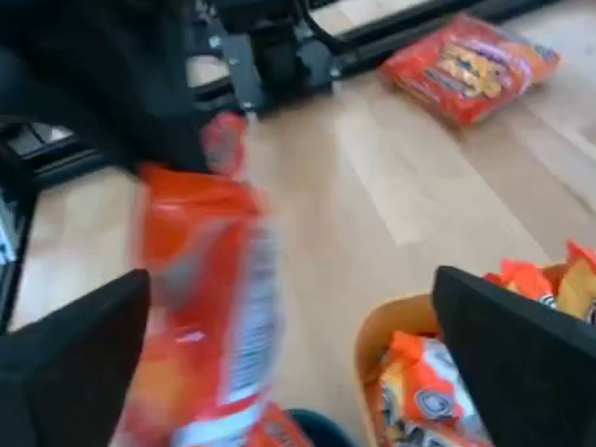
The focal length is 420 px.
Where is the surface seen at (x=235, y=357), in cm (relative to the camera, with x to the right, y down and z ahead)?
(-1.6, 3.4, 10.7)

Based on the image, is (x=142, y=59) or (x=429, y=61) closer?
(x=142, y=59)

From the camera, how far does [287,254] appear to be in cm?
38.5

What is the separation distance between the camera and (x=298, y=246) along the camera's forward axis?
388mm

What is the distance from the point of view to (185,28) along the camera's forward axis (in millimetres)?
149

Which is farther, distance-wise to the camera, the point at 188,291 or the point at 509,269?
the point at 509,269

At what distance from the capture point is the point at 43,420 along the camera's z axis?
0.191 feet

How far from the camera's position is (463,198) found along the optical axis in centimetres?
38.7

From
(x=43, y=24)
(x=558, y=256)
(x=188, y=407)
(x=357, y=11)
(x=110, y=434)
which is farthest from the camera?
(x=357, y=11)

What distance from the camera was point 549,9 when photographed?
536 millimetres

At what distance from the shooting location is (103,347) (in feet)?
0.251

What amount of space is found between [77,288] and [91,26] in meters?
0.347

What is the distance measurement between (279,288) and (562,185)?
24.9 centimetres

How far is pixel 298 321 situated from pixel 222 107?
0.295m

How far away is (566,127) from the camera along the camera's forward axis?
416 millimetres

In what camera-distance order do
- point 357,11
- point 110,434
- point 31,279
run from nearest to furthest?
point 110,434, point 31,279, point 357,11

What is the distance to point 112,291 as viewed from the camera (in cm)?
8.7

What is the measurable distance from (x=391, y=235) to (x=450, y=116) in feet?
0.476

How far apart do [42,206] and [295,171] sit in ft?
1.064

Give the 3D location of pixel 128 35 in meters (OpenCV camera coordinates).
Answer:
(-0.054, -0.060, 0.130)

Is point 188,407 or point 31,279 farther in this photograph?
point 31,279

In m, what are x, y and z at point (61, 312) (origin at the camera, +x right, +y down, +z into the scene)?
(-0.045, 0.017, 0.077)

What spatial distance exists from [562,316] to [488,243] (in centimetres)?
29.3
